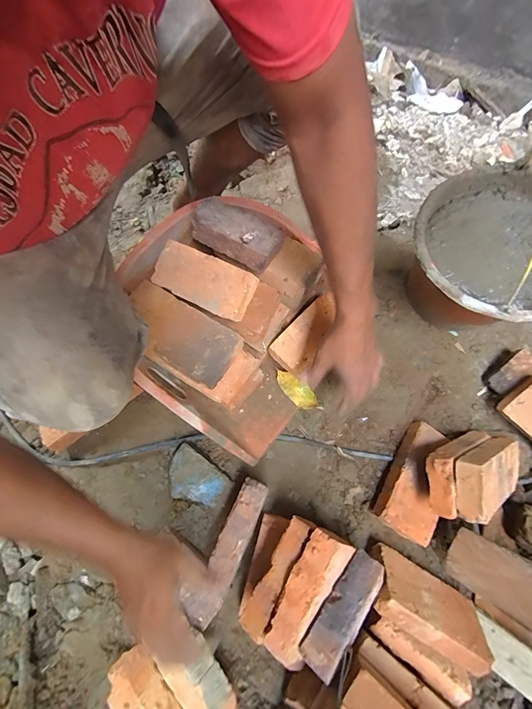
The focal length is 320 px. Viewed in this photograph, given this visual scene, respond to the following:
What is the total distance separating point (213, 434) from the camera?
1.833ft

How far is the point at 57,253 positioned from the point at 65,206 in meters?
0.050

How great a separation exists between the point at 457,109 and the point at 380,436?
104.3 centimetres

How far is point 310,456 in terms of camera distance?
0.627 m

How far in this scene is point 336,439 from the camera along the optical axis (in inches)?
25.06

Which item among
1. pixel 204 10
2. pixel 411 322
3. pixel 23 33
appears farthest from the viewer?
pixel 411 322

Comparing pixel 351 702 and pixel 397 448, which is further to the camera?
pixel 397 448

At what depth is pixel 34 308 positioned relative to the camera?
0.954 ft

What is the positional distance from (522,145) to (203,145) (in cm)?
94.7

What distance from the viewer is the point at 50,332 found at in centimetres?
28.8

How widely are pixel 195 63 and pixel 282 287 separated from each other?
0.317m

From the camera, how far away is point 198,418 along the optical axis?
555 mm

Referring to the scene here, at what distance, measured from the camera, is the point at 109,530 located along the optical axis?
356 millimetres

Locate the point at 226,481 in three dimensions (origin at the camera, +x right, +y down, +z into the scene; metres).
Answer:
(-0.071, 0.230, 0.575)

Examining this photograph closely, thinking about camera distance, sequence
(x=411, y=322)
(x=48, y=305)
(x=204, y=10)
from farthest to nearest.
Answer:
(x=411, y=322), (x=204, y=10), (x=48, y=305)

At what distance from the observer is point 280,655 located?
0.393m

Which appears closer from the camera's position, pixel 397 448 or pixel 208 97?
pixel 208 97

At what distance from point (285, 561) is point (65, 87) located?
1.871 ft

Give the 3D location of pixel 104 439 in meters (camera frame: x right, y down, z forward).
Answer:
(-0.315, 0.166, 0.619)

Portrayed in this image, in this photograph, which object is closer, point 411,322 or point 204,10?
point 204,10

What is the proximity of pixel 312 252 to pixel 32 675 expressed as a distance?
840 millimetres

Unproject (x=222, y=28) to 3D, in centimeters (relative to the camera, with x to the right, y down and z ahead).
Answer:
(-5.1, -38.7, 37.7)

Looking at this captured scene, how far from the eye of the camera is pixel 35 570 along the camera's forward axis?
57.7 centimetres
